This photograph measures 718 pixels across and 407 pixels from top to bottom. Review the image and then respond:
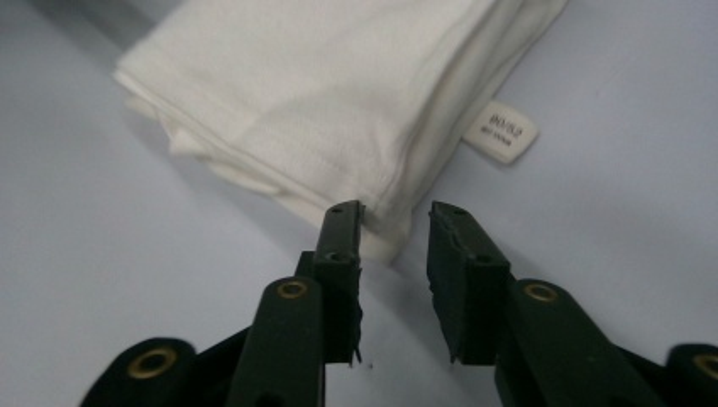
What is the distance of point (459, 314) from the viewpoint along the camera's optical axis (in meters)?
0.073

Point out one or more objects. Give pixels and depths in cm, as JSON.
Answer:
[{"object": "small sewn label", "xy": [502, 131], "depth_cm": 13.7}]

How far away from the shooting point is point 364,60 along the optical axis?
0.339 feet

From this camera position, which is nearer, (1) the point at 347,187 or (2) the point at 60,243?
(1) the point at 347,187

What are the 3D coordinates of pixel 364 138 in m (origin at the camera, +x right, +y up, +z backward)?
(0.002, 0.017, -0.094)

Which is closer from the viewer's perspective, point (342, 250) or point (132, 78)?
point (342, 250)

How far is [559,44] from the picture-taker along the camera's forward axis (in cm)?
15.4

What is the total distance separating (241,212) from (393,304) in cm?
6.7

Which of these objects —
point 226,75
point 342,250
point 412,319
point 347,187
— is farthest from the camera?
point 226,75

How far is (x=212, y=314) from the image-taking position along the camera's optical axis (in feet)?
0.415

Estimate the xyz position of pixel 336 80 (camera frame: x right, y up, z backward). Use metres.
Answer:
(-0.006, 0.034, -0.102)

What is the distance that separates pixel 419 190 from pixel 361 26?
0.056 meters

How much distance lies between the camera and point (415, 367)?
109 mm

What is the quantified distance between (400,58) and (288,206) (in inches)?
2.53

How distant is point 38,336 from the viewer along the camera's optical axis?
0.435 feet

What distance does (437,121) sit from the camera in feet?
0.326

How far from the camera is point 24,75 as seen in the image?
198 millimetres

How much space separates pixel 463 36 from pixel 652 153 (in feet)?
0.270
